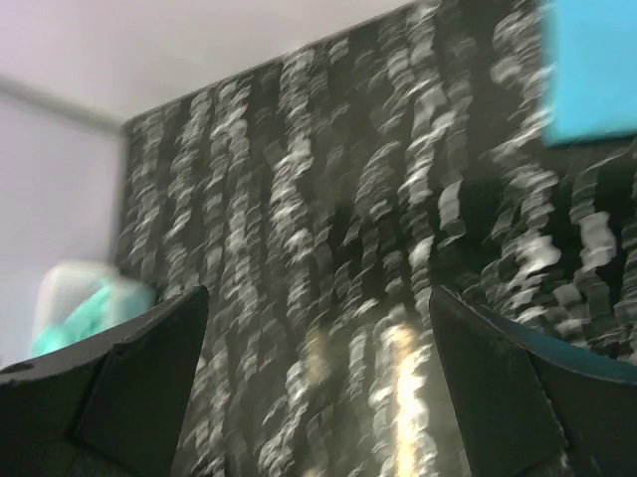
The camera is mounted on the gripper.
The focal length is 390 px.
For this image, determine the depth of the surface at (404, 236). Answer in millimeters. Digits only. 491
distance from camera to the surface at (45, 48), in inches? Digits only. 25.2
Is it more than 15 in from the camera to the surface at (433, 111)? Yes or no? Yes.
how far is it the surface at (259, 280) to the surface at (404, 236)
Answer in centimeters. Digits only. 24.7
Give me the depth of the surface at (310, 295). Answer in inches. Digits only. 21.9
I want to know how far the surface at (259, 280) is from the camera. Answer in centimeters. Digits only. 61.4
